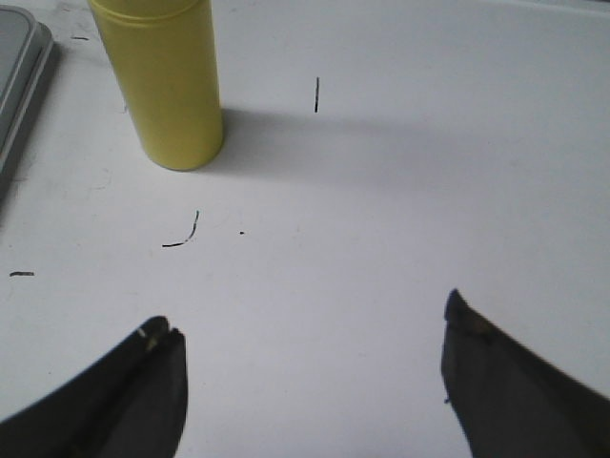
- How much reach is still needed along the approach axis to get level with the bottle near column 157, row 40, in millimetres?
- 168 mm
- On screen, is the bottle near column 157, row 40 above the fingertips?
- yes
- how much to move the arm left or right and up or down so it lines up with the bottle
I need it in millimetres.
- 80 mm left, then 71 mm up
